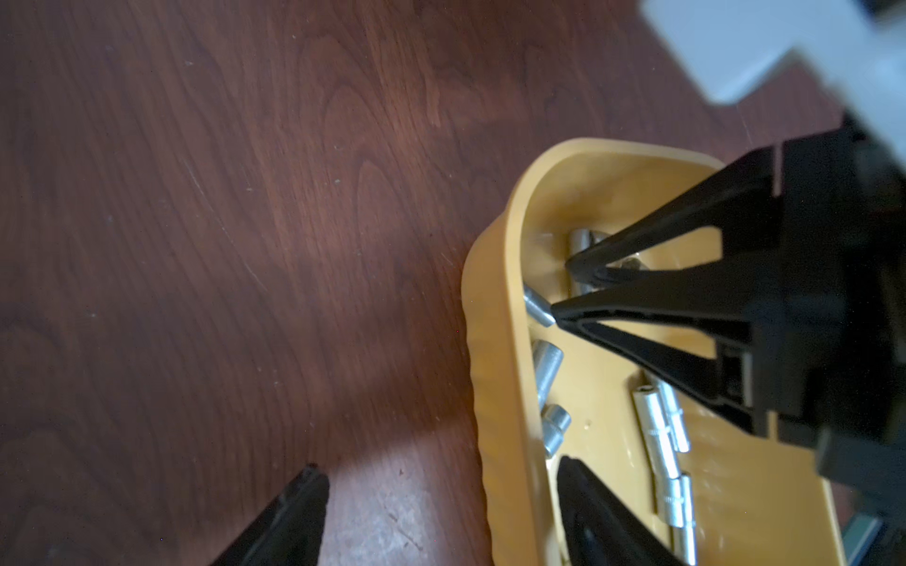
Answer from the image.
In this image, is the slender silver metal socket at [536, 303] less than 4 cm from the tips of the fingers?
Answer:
no
